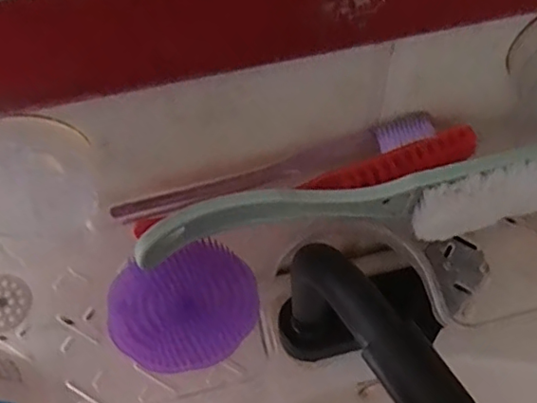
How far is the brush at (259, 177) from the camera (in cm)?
31.4
